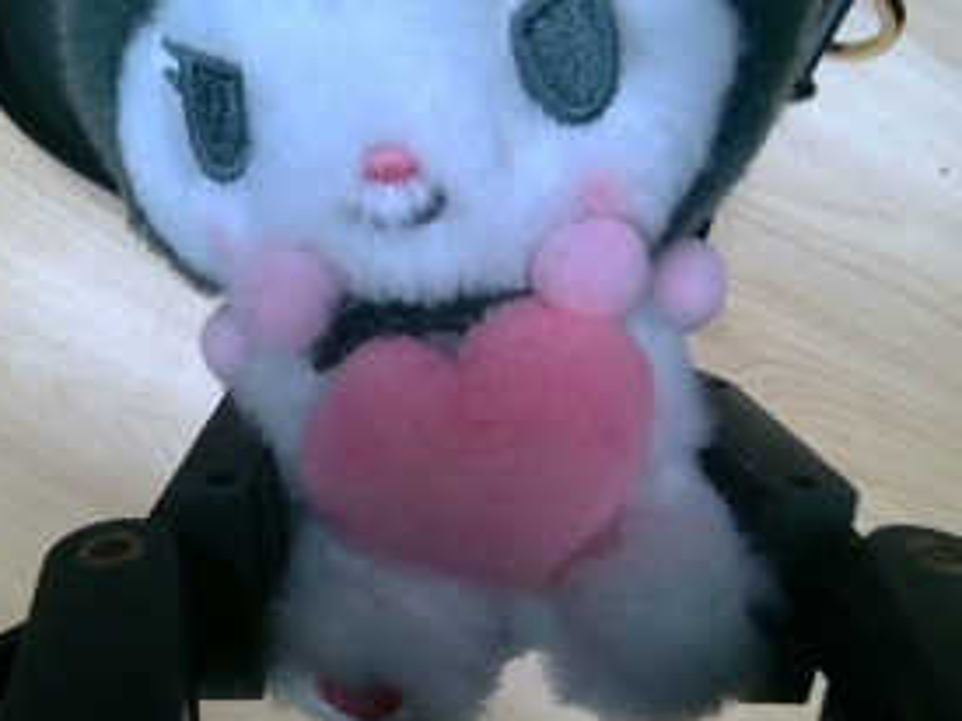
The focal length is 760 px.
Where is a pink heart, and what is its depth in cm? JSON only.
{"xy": [474, 449], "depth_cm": 6.4}
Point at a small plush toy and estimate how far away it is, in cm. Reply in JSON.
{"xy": [428, 155], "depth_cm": 5.9}
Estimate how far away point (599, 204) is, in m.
0.06
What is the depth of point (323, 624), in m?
0.08
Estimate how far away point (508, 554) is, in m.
0.07
